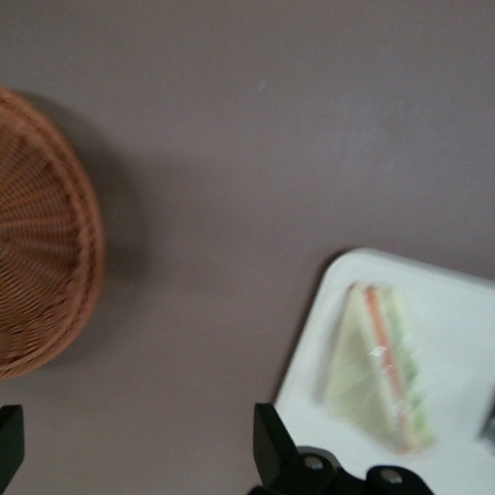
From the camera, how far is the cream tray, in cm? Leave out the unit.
40.8
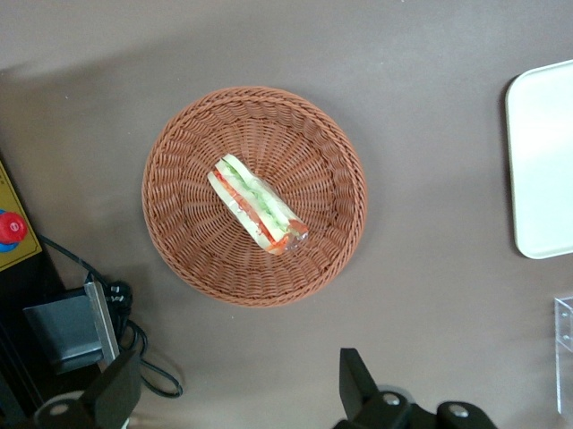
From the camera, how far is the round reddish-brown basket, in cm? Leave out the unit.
49.7
